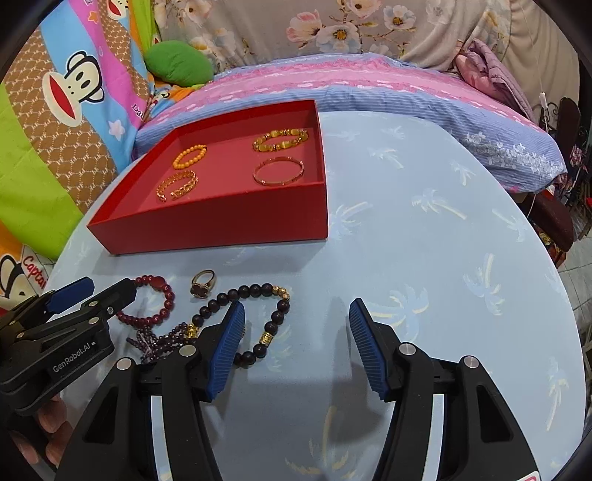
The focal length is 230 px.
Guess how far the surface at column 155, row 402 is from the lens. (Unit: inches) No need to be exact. 4 inches
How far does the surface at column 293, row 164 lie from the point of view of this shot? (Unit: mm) 251 millimetres
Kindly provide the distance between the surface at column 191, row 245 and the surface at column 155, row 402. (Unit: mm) 129 millimetres
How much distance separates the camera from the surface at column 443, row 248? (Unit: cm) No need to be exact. 15 centimetres
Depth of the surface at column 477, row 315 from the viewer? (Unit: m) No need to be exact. 0.11 metres
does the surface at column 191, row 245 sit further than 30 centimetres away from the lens no
